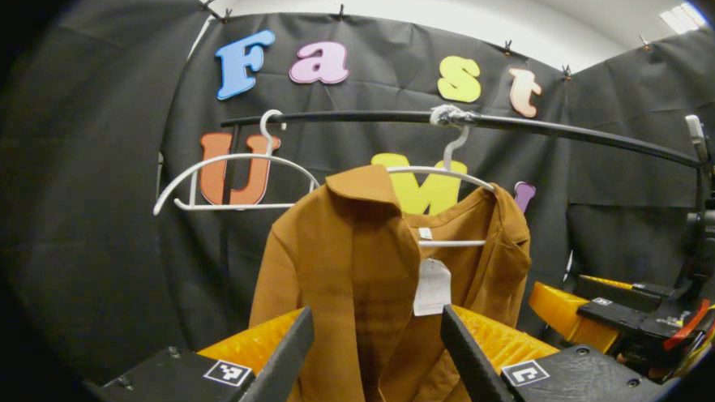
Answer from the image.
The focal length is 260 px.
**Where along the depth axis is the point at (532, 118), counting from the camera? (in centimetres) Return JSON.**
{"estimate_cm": 83.3}

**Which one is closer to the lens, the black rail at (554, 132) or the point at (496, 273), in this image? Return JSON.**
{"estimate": "black rail at (554, 132)"}

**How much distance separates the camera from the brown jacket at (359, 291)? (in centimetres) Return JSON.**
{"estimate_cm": 25.9}

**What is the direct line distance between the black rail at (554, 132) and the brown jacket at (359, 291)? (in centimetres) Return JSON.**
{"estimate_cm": 30.4}

